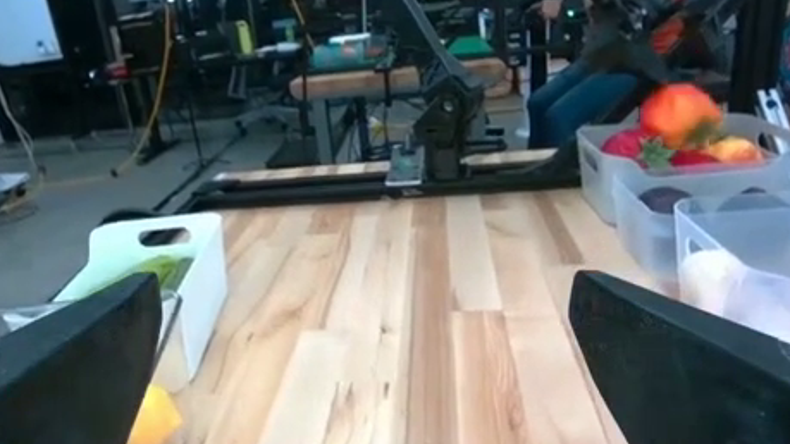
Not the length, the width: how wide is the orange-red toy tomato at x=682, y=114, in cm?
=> 7.1 centimeters
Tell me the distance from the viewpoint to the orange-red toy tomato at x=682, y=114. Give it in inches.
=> 22.8 inches
